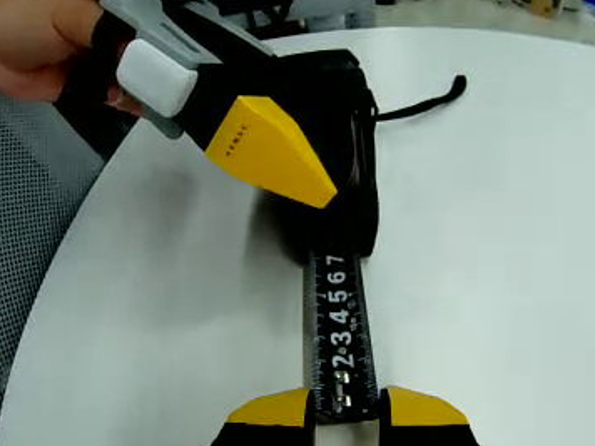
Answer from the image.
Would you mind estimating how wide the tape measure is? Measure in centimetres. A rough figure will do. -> 2 centimeters
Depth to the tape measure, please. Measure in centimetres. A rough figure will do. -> 13 centimeters
